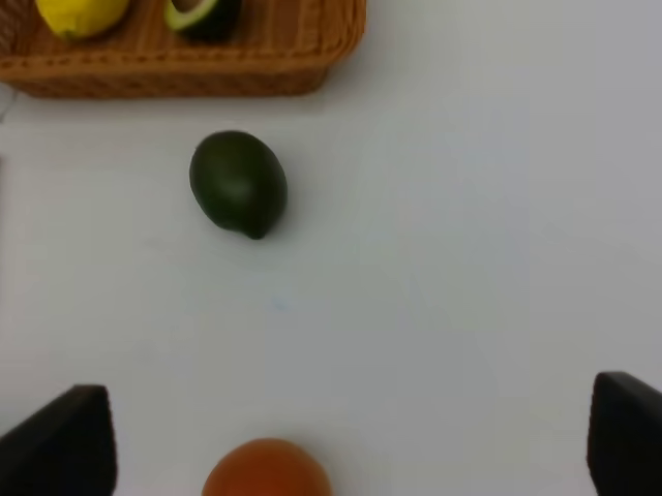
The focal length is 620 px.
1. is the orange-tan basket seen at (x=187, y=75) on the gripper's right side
nope
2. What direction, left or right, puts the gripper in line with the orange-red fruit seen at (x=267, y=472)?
left
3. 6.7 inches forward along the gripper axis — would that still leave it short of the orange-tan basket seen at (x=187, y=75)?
yep
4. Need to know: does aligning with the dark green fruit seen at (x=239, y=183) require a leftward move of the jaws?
yep
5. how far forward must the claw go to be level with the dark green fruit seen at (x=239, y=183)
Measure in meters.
about 0.276 meters
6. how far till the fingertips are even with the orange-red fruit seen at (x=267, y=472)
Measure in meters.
about 0.147 meters
